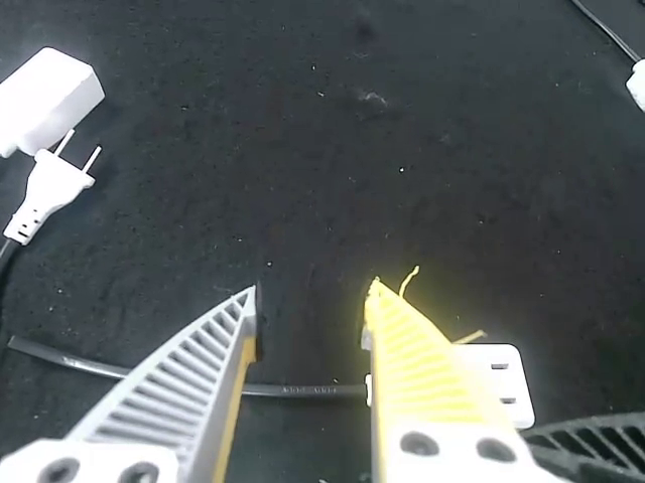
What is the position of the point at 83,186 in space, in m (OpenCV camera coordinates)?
(-0.098, -0.021, 0.199)

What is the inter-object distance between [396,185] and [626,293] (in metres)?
0.109

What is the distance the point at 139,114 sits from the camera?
0.235 meters

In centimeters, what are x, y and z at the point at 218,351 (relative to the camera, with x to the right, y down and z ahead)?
(-2.1, 2.6, 10.3)

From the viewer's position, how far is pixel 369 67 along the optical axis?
266 millimetres

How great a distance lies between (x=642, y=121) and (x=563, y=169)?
0.226 ft

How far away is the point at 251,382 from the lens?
0.170 metres

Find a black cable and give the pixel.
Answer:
(303, 388)

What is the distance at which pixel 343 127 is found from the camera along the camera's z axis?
0.787 ft

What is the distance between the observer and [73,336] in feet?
0.570

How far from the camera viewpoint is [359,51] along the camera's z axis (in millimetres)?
272

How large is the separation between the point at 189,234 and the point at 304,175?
0.061 metres

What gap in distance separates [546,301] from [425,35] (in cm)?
17.8

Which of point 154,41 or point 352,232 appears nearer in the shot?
point 352,232

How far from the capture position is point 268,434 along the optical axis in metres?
0.161

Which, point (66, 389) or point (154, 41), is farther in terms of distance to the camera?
point (154, 41)

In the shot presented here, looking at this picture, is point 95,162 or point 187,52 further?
point 187,52

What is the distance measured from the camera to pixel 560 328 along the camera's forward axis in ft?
0.617

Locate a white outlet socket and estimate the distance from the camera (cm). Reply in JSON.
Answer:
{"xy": [499, 375], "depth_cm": 16.4}
